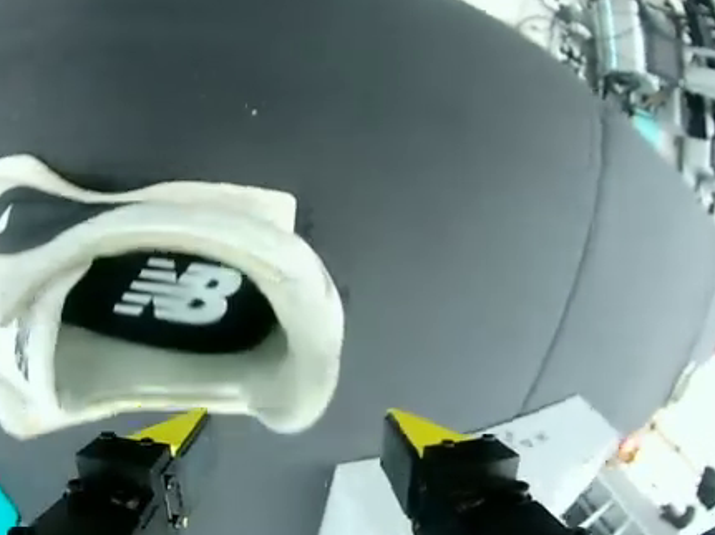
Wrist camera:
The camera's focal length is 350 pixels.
- deeper object, point column 407, row 249 vs point column 327, row 63: Point column 407, row 249
- distance to point column 107, row 204 minus distance to point column 163, row 471: 0.082m
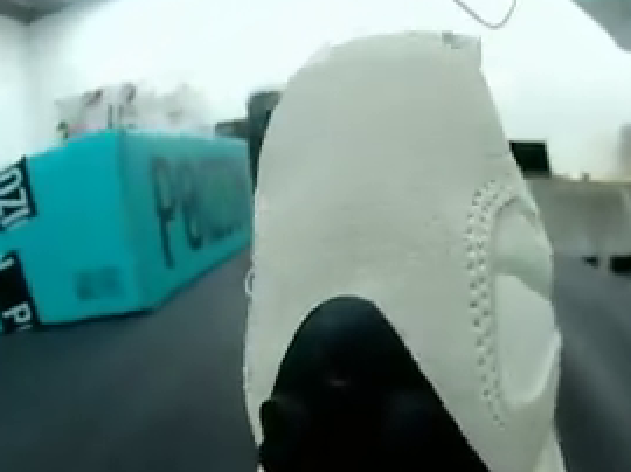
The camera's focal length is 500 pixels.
- deeper object, point column 59, row 255 vs point column 559, row 115: Point column 559, row 115
